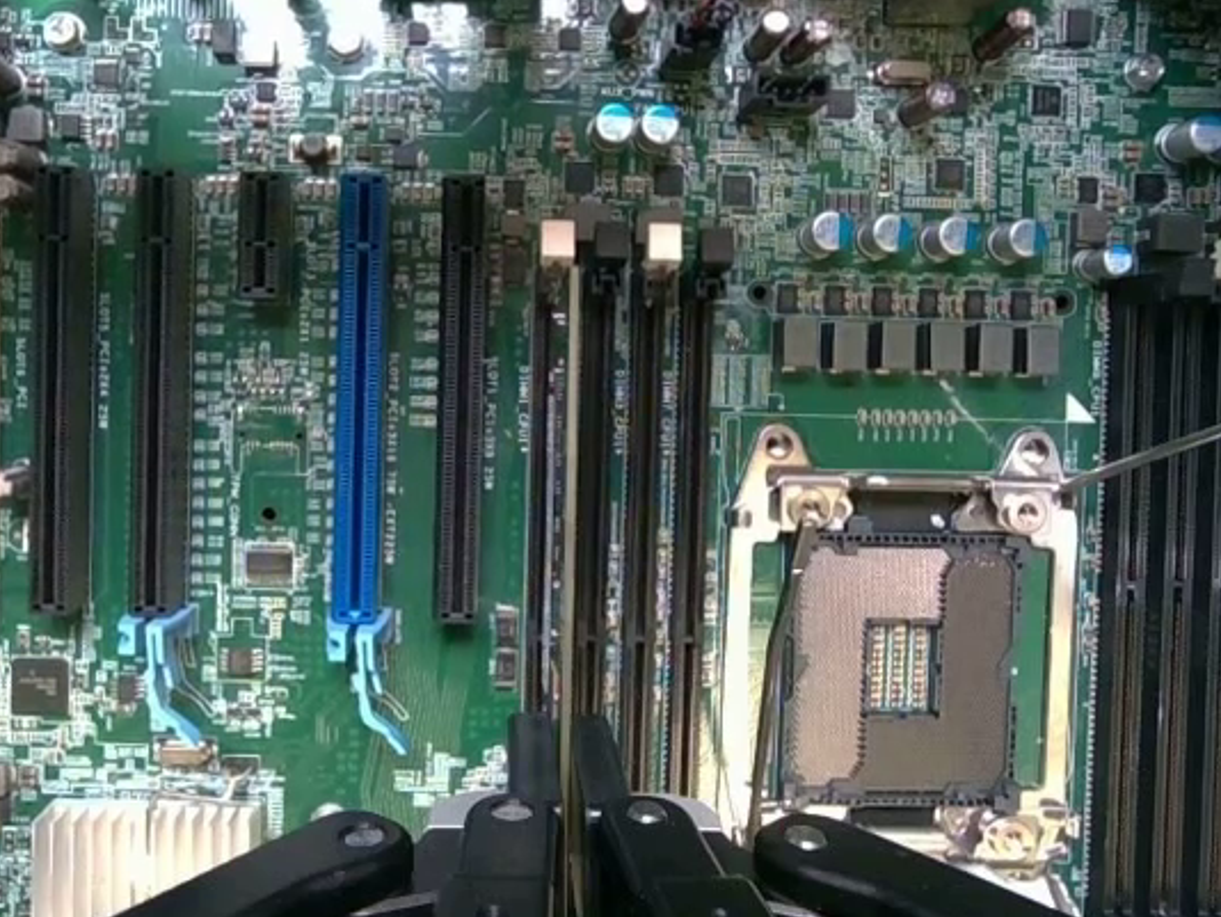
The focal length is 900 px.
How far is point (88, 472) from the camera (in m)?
0.19
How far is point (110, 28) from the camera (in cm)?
18.6
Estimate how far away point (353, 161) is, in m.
0.19
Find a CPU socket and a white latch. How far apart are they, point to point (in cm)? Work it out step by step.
CPU socket: pixel (899, 659), depth ≈ 19.2 cm
White latch: pixel (554, 241), depth ≈ 17.1 cm
Difference across the image ≈ 11.4 cm
Depth difference = 19.2 − 17.1 = 2.1 cm
Straight-line distance = √(difference across the image² + depth difference²) = √(11.4² + 2.1²) = 11.6 cm
